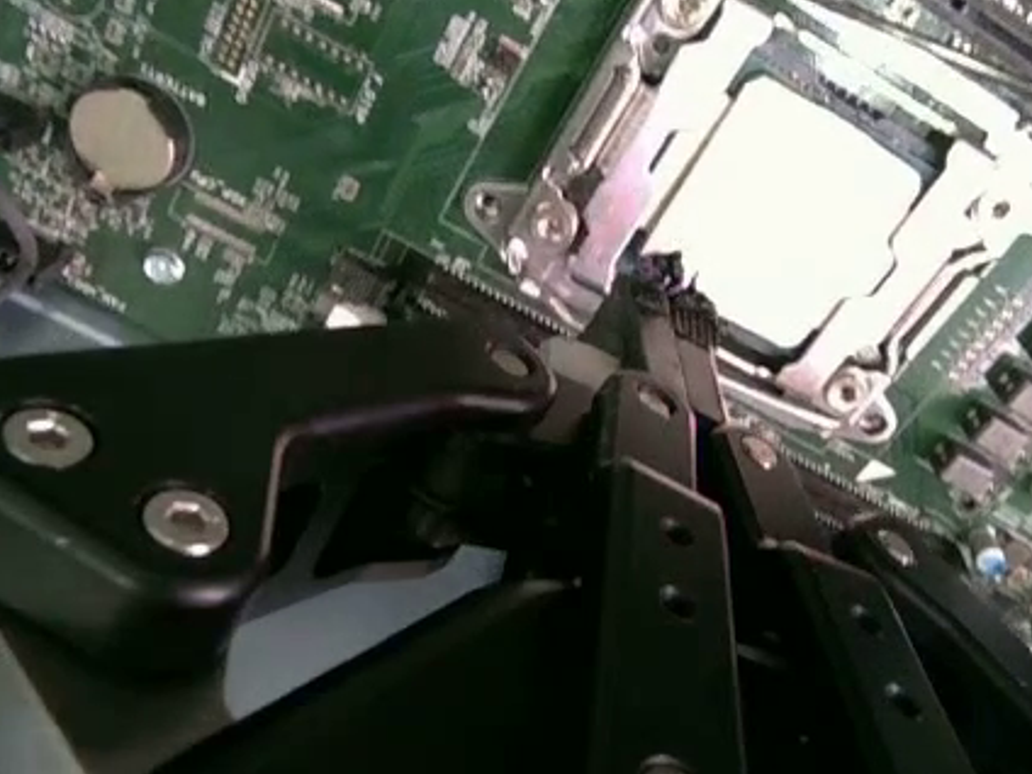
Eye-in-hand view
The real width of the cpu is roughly 4.2 centimetres.
